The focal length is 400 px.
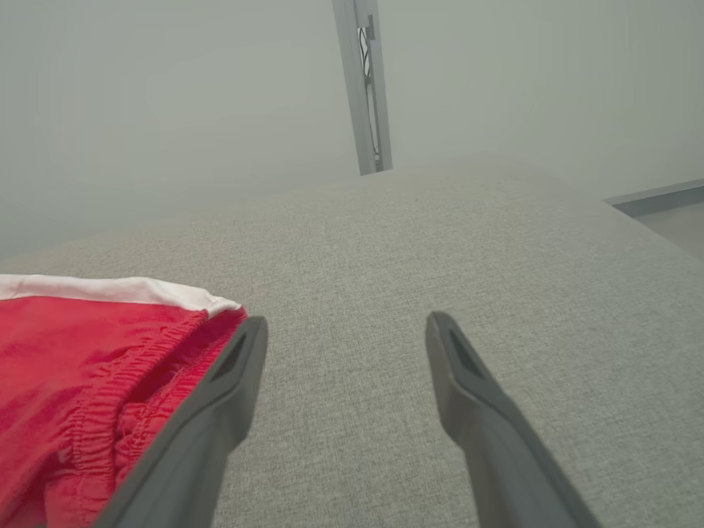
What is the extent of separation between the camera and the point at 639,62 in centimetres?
75.8

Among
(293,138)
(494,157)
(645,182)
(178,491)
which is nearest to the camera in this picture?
(178,491)

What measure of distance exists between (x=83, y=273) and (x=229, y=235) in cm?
13.5

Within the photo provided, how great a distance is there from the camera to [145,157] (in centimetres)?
66.8

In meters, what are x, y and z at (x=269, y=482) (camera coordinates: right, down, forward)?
(-0.038, 0.101, 0.182)

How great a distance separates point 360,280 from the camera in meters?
0.29

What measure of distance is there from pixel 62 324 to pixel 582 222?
38.2 cm

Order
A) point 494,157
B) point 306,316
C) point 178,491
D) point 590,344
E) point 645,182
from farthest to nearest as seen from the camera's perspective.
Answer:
point 645,182 > point 494,157 > point 306,316 > point 590,344 > point 178,491

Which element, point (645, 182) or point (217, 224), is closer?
point (217, 224)

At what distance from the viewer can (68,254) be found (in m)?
0.40

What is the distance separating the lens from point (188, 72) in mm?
614

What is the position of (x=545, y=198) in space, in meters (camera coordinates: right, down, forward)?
(0.173, -0.059, 0.360)

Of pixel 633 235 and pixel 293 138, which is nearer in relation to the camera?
pixel 633 235

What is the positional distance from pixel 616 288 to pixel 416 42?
0.56 m

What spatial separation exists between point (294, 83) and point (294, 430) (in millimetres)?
600

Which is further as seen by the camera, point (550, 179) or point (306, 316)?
point (550, 179)

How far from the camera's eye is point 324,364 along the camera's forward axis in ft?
0.76

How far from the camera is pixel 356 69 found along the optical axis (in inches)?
26.09

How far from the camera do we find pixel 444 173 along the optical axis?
0.44m

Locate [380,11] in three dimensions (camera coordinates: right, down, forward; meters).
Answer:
(0.045, -0.403, 0.624)

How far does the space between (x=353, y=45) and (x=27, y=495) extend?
2.229 feet

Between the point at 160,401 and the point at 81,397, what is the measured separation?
4.5 cm

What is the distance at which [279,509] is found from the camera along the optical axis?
6.82 inches
